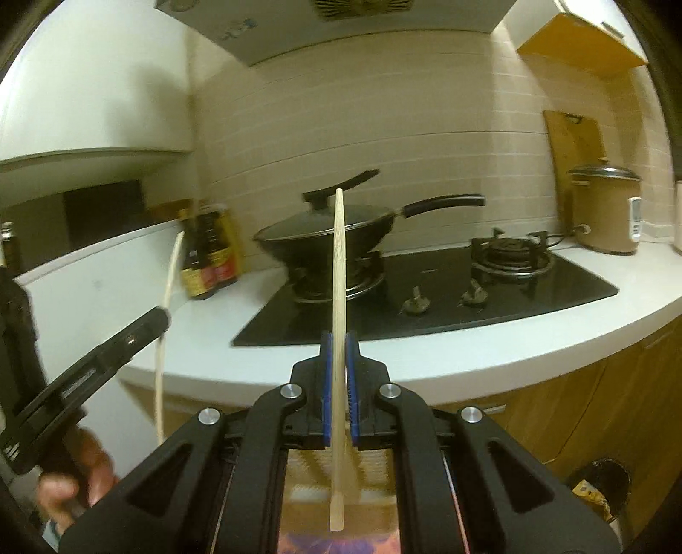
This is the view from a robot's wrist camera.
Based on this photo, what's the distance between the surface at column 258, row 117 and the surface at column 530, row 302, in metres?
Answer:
0.914 m
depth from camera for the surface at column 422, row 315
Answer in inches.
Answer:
15.4 in
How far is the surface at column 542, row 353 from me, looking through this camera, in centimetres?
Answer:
23.9 cm
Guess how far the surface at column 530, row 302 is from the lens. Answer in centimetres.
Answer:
34.7 cm
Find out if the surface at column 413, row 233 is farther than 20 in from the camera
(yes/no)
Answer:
yes
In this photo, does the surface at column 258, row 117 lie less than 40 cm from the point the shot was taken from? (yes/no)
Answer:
no
